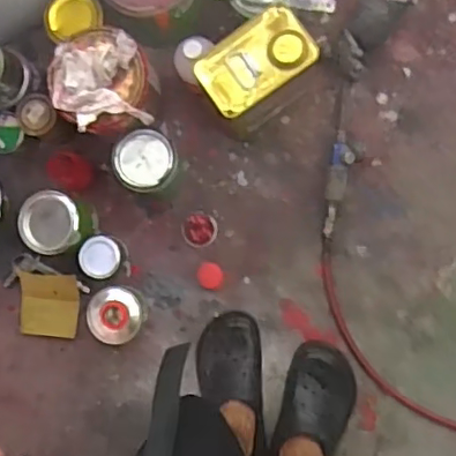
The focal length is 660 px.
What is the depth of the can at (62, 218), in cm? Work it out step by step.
Opposite edges: (16, 222), (98, 222)
True span ≈ 14.8 cm
Span in the image = 98 − 16 = 82 px
Depth = focal length × true span / span in the image = 660 × 14.8 / 82 = 119.1 cm
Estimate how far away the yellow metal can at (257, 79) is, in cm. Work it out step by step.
Opposite edges: (214, 111), (312, 37)
True span ≈ 20.5 cm
Span in the image = √((312 − 214)² + (111 − 37)²) = 123 px
Depth = focal length × true span / span in the image = 660 × 20.5 / 123 = 110.0 cm
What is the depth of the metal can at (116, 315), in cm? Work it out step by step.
Opposite edges: (115, 285), (115, 345)
True span ≈ 11.1 cm
Span in the image = 345 − 285 = 60 px
Depth = focal length × true span / span in the image = 660 × 11.1 / 60 = 122.1 cm
